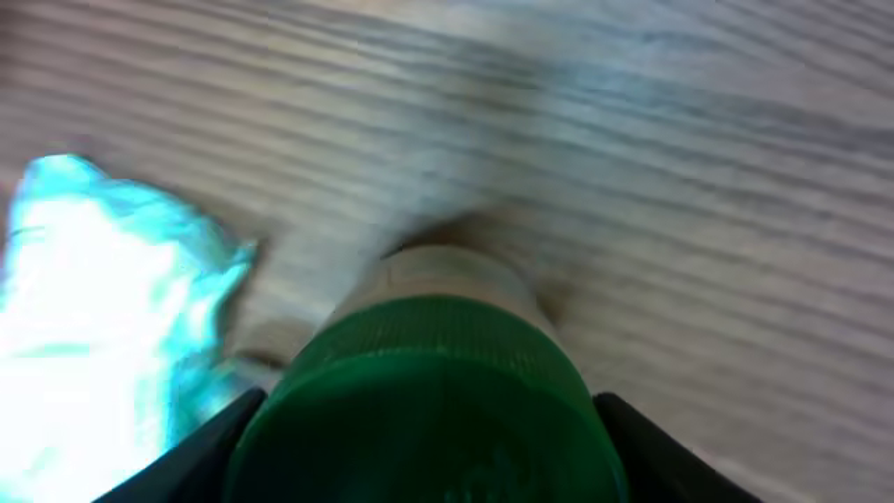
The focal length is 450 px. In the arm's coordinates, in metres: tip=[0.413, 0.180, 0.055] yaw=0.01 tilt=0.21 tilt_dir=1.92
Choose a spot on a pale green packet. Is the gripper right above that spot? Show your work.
Pale green packet: at (126, 266)
Where the gripper would land: (456, 308)
Gap right in the picture ~ -0.105 m
Gap up in the picture ~ 0.017 m
Picture right, in the arm's axes = (cos(yaw), sin(yaw)) = (cos(0.01), sin(0.01)) = (1.000, 0.010)
Picture up, in the arm's axes = (-sin(yaw), cos(yaw)) = (-0.010, 1.000)
Move = gap right * picture right + gap up * picture up = -0.105 * (1.000, 0.010) + 0.017 * (-0.010, 1.000) = (-0.105, 0.016) m
Goal = tip + move = (0.413, 0.180) + (-0.105, 0.016) = (0.308, 0.196) m
Distance to move = sqrt((-0.105)**2 + 0.016**2) = 0.106 m
Lined up (within 0.02 m)? 0.106 >= 0.02, so no
